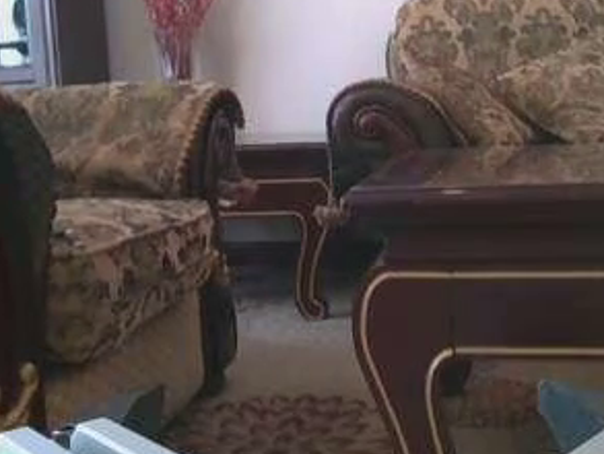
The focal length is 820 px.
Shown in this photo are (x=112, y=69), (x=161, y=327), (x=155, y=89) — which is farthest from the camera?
(x=112, y=69)

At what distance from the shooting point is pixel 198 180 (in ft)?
5.338

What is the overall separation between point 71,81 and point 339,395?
1653 millimetres

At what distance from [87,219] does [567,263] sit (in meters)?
0.706

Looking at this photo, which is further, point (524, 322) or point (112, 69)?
point (112, 69)

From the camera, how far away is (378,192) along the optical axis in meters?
0.941

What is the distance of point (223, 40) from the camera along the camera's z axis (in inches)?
123.95

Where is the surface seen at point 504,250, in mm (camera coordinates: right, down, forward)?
(237, 28, 950)

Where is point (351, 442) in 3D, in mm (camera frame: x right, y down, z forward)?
(93, 400, 1513)

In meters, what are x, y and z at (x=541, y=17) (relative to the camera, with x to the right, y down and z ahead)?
(0.778, -0.679, 2.612)

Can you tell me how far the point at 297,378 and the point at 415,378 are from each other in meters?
0.891

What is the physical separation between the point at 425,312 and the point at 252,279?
6.577ft

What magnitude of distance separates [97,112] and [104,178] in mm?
182

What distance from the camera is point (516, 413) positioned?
160.5cm

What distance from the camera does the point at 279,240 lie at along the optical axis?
3051mm

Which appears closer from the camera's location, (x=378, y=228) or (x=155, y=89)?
(x=378, y=228)

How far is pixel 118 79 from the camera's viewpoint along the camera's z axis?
3256mm

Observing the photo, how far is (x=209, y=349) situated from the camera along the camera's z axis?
5.676 ft

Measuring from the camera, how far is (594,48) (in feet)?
8.237

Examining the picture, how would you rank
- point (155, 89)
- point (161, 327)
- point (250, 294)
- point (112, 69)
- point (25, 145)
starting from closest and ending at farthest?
point (25, 145) < point (161, 327) < point (155, 89) < point (250, 294) < point (112, 69)

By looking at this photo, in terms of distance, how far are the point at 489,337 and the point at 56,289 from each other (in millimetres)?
560

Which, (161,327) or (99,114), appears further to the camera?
(99,114)

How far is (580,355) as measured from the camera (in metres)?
0.954
